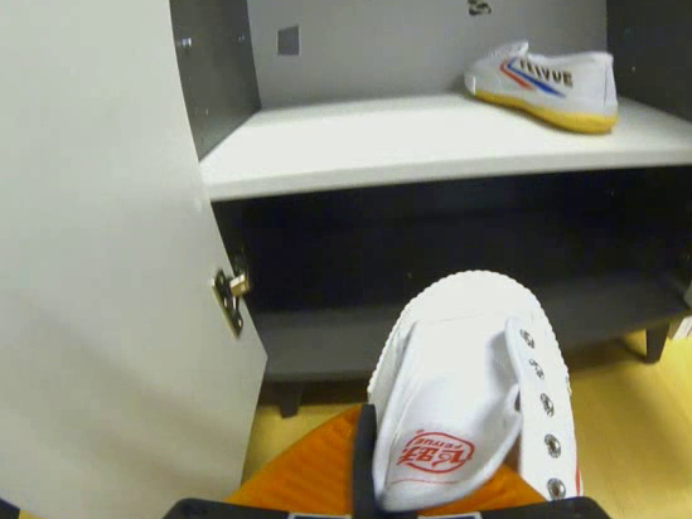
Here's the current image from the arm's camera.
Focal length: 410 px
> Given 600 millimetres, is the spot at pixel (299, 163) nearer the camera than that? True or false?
True.
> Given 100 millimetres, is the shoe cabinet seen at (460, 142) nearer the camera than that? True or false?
False.
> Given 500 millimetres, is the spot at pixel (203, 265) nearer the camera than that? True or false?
True.
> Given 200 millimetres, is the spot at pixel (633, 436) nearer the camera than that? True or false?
False.
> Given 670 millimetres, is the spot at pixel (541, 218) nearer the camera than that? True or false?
True.
